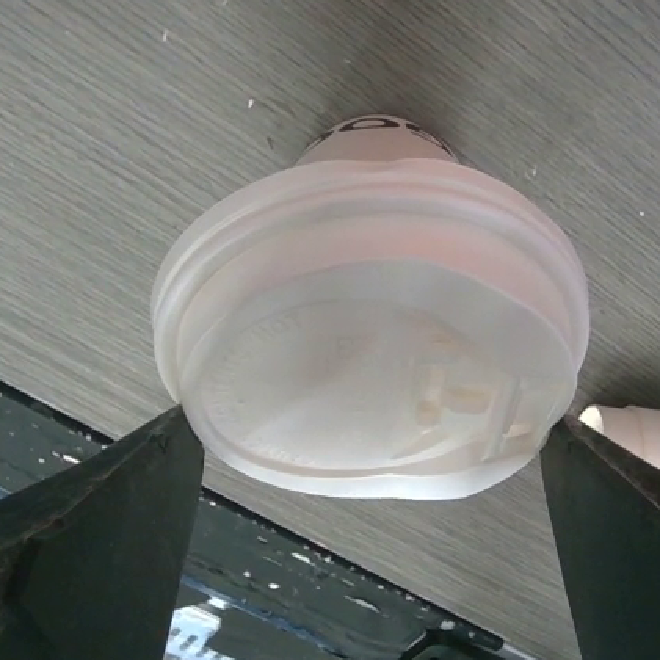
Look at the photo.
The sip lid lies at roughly 4.9 in from the camera.
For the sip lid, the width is 3.2 in.
